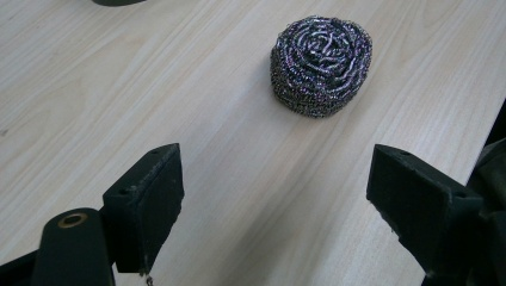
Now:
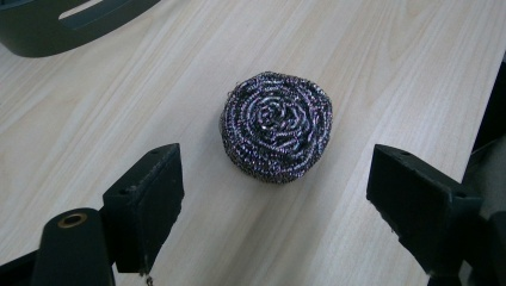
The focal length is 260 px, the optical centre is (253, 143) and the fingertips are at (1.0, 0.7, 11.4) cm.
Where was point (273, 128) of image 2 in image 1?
[321, 54]
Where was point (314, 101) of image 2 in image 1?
[357, 37]
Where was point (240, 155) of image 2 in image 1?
[289, 77]
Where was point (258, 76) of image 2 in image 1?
[308, 18]
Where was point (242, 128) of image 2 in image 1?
[293, 53]
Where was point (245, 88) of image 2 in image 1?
[296, 25]
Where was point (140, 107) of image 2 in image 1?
[197, 50]
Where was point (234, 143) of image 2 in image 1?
[284, 67]
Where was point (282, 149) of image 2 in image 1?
[327, 71]
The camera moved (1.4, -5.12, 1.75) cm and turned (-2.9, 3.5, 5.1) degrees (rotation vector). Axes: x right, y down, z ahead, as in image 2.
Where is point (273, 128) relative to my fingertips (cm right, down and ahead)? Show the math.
In image 1: (321, 54)
Lens distortion: small
Without the rotation = (321, 54) rotated by (2.9, -3.5, -5.1) degrees = (297, 35)
Shift in y = 35 - 128 = -93 px
Pixels from centre = 35 - 143 = -108 px
Depth = (focal length * move down - pixels from centre * move ahead) / shift = (260 * (-5.12) - (-108) * 1.75) / (-93) = (-1331.2 - (-189)) / (-93) = -1142.2 / (-93) = 12.3 cm
Right of the camera = (x - centre x) * depth / focal length = (273 - 253) * 12.3 / 260 = 0.9 cm
Down from the camera = (y - centre y) * depth / focal length = (128 - 143) * 12.3 / 260 = -0.7 cm
Offset = (right, down, depth) - fingertips = (0.9, -0.7, 12.3) - (1.0, 0.7, 11.4) = (-0.1, -1.4, 0.9) cm
Between the fingers? maybe
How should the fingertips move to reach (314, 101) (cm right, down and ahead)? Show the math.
In image 1: (357, 37)
Lens distortion: small
Without the rotation = (357, 37) rotated by (2.9, -3.5, -5.1) degrees = (331, 16)
Shift in y = 16 - 101 = -85 px
Pixels from centre = 16 - 143 = -127 px
Depth = (focal length * move down - pixels from centre * move ahead) / shift = (260 * (-5.12) - (-127) * 1.75) / (-85) = (-1331.2 - (-222.25)) / (-85) = -1108.95 / (-85) = 13.0 cm
Right of the camera = (x - centre x) * depth / focal length = (314 - 253) * 13.0 / 260 = 3.0 cm
Down from the camera = (y - centre y) * depth / focal length = (101 - 143) * 13.0 / 260 = -2.1 cm
Offset = (right, down, depth) - fingertips = (3.0, -2.1, 13.0) - (1.0, 0.7, 11.4) = (2.0, -2.8, 1.6) cm
Between the fingers? no
